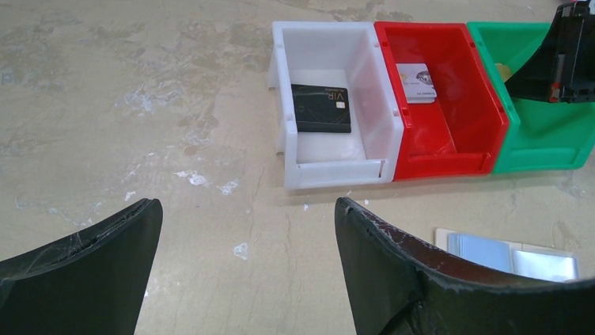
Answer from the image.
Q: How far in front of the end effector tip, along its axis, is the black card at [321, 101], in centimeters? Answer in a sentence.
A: For the fingertips to be even with the black card at [321, 101], the arm must advance 25.0 centimeters.
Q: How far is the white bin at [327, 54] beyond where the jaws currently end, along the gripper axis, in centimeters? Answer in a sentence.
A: In the gripper's forward direction, the gap from the tips to the white bin at [327, 54] measures 28.7 centimeters.
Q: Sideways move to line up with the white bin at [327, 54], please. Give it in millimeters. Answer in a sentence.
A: Measured left/right from the fingertips, the white bin at [327, 54] sits 86 millimeters to the right.
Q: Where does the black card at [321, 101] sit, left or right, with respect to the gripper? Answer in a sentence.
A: The lateral correction needed for the black card at [321, 101] is to the right.
